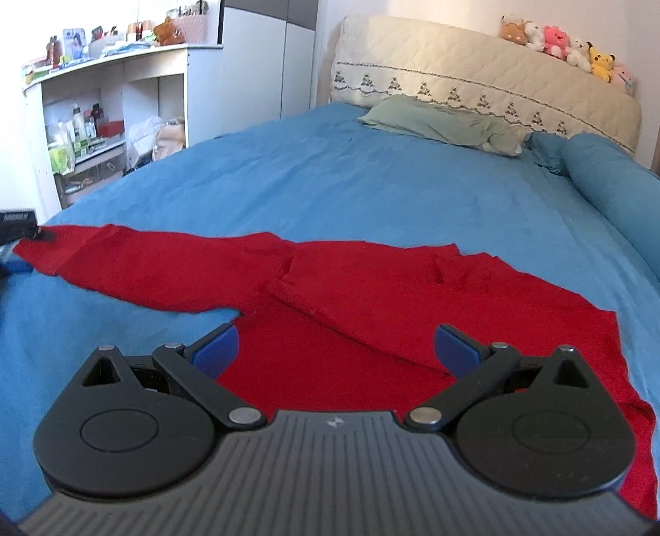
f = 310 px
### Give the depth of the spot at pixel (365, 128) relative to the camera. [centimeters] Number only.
108.3

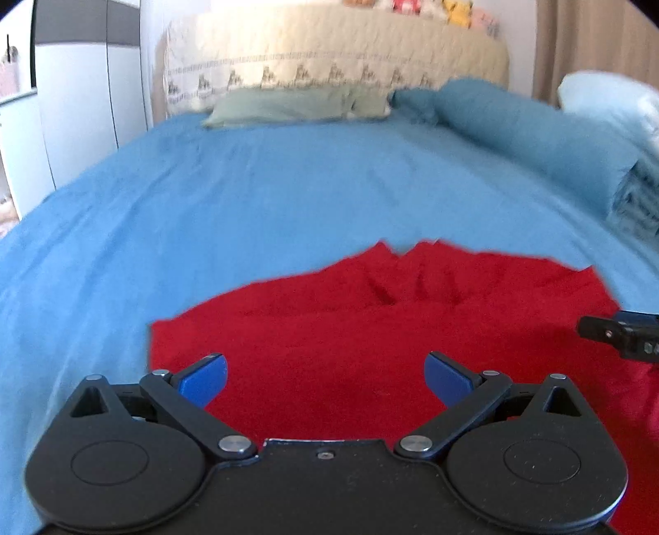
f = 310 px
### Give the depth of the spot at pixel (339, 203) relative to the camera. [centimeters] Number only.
40.2

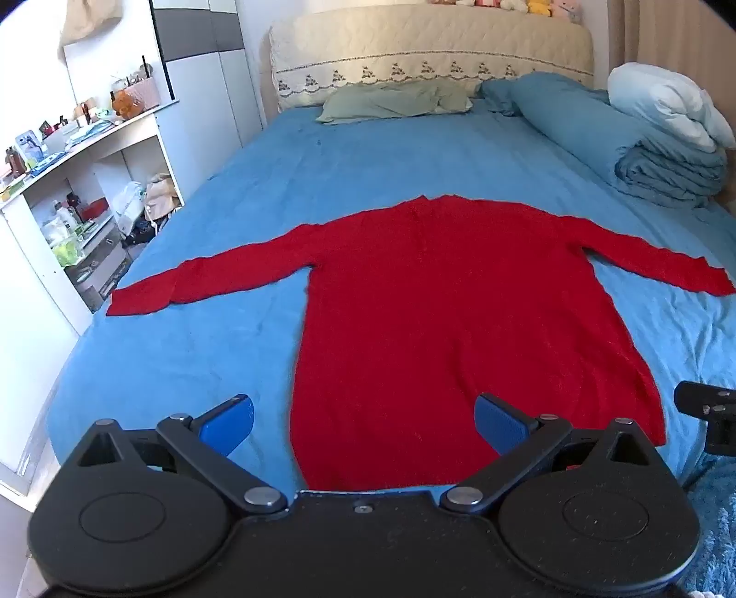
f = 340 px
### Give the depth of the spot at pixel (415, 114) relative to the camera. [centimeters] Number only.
125.2

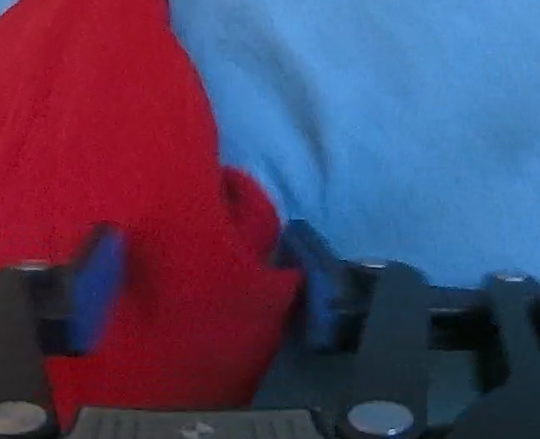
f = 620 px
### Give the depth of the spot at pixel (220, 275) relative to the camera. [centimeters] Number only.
12.9

